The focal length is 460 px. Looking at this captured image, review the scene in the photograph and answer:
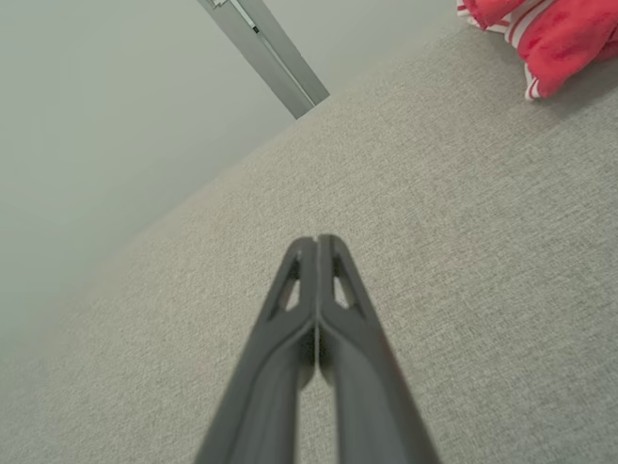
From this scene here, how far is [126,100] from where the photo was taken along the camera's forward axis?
67.2cm

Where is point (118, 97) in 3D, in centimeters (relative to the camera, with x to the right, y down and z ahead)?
(-28.1, -19.9, 67.0)

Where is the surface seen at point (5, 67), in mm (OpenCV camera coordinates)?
(-430, -233, 628)

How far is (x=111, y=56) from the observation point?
2.073 feet

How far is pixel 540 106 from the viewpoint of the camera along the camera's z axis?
0.827ft

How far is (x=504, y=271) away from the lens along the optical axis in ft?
0.673

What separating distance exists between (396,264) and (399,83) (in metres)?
0.180

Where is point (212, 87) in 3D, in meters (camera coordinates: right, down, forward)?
(-0.144, -0.215, 0.676)

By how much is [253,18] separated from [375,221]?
18.53 inches

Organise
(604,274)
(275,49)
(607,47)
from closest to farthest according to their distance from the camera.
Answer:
(604,274), (607,47), (275,49)

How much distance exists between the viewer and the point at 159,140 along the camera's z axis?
2.359 ft

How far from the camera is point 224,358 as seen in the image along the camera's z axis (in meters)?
0.281

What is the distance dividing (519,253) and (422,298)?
4.7cm

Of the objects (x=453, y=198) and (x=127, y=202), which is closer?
(x=453, y=198)

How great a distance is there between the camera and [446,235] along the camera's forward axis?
235 mm

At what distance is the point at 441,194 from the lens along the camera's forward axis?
255 millimetres

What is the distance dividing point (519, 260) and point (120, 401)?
0.892 ft

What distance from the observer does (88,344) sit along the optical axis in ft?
1.322

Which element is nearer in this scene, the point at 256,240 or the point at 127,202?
the point at 256,240

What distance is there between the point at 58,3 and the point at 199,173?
1.020ft

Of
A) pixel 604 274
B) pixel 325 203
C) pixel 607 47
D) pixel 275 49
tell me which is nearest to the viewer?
pixel 604 274

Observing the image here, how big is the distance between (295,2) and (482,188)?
1.597ft
